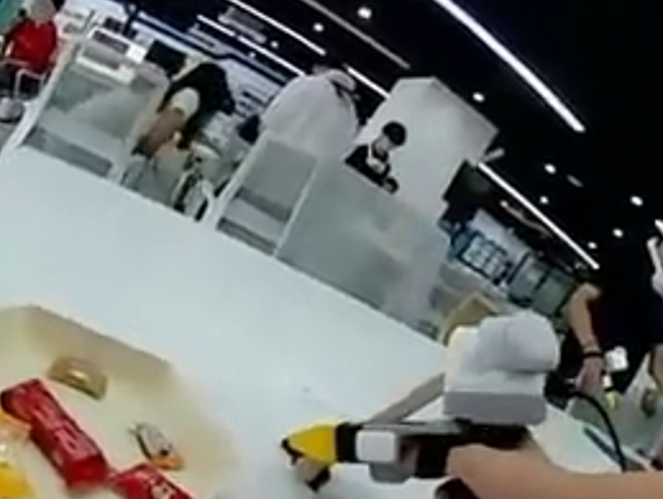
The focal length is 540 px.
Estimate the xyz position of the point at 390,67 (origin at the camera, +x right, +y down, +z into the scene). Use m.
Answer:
(0.641, -2.208, 6.199)

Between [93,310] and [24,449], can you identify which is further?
[93,310]

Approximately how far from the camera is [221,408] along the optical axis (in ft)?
1.414

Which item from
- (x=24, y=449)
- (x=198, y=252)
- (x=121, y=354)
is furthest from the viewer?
(x=198, y=252)

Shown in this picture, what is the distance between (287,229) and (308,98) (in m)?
1.337

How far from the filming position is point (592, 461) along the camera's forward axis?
107.6 centimetres

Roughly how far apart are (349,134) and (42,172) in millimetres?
1827

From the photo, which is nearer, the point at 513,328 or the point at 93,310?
the point at 513,328

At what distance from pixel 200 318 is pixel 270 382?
0.395 ft

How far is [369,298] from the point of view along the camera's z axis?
4.307 feet

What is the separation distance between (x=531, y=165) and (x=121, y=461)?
5.848 meters

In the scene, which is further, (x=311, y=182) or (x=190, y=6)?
(x=190, y=6)

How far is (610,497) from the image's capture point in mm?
260

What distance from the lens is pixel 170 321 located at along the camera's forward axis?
0.547 meters

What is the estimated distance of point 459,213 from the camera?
4399 mm

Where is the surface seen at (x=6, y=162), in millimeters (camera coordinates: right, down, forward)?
(-524, -177, 765)

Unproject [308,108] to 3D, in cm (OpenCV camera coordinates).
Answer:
(-10.9, -63.6, 236.6)

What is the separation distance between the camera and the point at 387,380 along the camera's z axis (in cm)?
77.8

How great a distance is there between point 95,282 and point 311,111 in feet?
6.410

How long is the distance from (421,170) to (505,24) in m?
2.053

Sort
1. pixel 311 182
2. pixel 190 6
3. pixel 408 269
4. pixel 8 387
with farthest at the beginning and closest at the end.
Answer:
pixel 190 6
pixel 408 269
pixel 311 182
pixel 8 387

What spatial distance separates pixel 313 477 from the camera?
38.7cm

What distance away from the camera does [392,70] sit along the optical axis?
20.402ft
